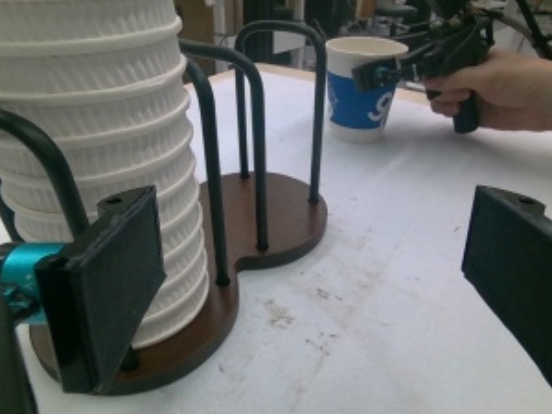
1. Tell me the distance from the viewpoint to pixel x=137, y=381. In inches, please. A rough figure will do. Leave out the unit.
7
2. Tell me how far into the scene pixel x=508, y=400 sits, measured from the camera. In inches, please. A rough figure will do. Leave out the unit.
7
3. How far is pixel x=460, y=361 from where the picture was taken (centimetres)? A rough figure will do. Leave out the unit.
20
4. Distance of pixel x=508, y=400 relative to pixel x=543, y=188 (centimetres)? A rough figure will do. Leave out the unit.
23
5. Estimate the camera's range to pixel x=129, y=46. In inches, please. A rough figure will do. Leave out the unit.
5
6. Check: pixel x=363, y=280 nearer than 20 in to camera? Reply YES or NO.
YES
